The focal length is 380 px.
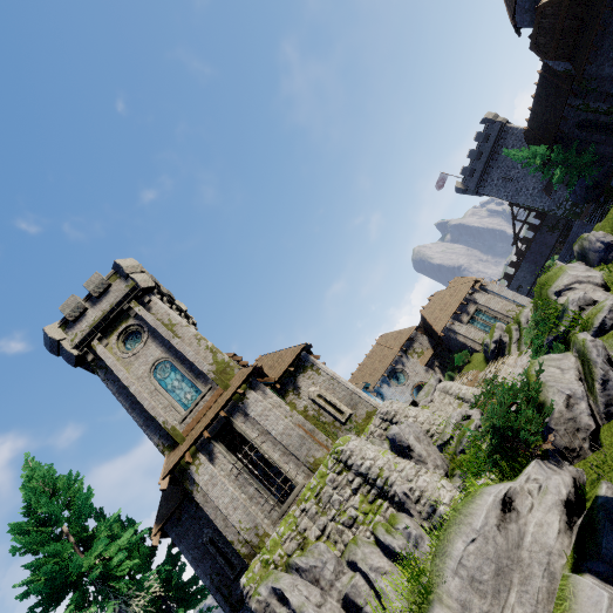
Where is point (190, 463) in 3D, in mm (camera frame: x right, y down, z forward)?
(-5601, 7481, 18175)

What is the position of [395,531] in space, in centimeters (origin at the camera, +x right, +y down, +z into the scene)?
(304, 774, 1345)

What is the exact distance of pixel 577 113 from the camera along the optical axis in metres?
33.9

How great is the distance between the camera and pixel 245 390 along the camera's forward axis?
19.6 metres

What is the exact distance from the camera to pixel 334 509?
15587 millimetres

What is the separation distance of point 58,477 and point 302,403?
1339 centimetres

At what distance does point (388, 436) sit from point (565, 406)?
8.62 m

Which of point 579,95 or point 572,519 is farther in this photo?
point 579,95

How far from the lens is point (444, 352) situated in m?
39.2

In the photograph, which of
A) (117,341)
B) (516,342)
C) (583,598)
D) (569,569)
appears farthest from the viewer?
(516,342)

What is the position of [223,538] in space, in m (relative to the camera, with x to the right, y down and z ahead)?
(-4.27, 11.73, 19.50)

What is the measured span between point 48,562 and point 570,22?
146ft

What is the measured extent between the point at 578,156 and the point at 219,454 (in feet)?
133

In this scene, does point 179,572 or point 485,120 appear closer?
point 179,572

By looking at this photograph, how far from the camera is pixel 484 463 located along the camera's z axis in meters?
8.15

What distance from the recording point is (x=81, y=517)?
17.8 m

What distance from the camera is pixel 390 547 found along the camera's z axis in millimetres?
13176

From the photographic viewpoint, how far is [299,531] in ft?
51.2

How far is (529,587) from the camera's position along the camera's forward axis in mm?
5601

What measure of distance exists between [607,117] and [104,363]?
44749 millimetres

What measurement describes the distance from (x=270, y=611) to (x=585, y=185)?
4063 centimetres

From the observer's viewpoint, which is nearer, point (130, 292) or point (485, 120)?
point (130, 292)

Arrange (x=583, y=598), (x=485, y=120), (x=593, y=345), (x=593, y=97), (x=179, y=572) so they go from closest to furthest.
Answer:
(x=583, y=598), (x=593, y=345), (x=179, y=572), (x=593, y=97), (x=485, y=120)
